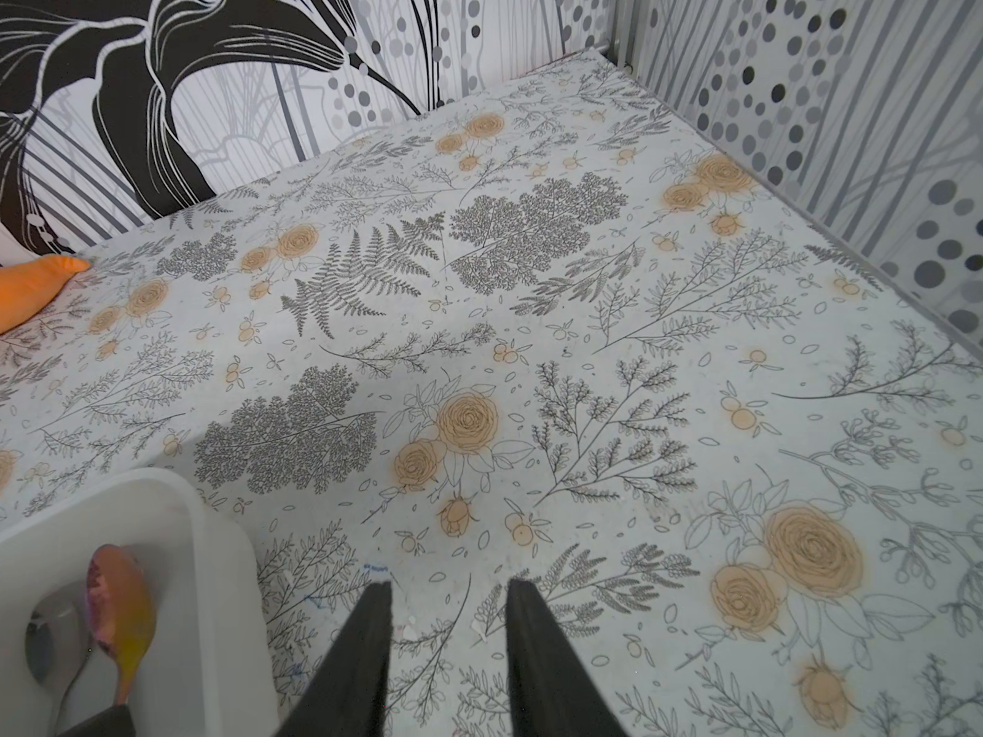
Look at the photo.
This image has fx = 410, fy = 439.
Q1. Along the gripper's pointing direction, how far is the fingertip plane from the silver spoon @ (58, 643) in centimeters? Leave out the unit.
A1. 7.1

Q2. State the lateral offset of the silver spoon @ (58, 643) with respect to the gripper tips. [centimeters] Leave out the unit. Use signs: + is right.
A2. -20.9

